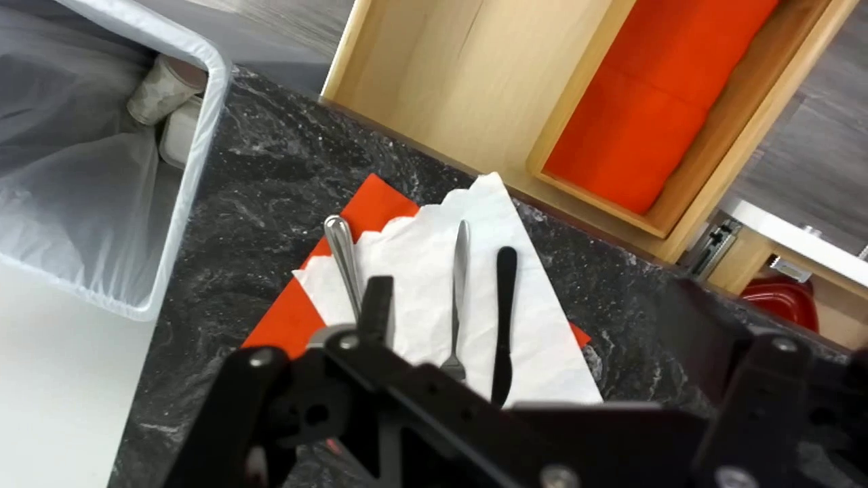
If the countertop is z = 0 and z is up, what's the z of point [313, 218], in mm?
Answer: 0
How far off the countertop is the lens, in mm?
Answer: 396
